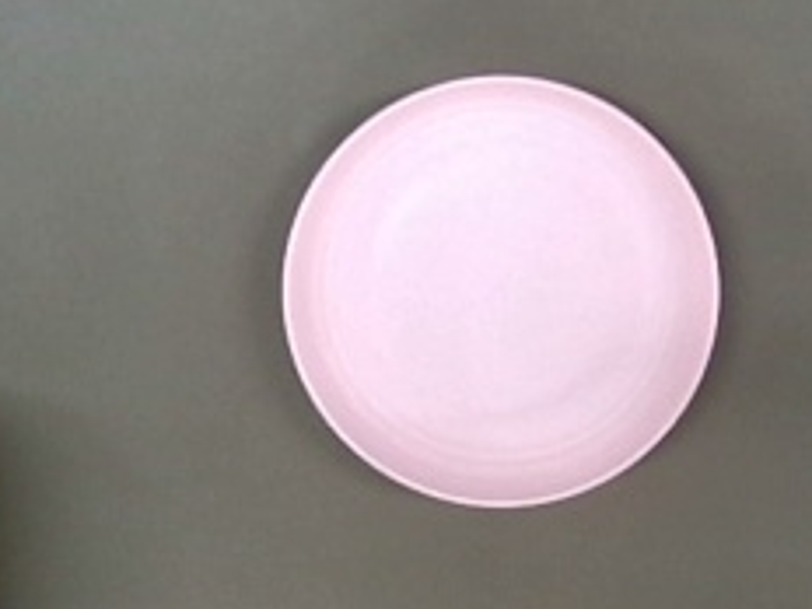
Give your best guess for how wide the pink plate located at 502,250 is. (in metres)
about 0.201m
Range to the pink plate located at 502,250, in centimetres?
about 63.9cm
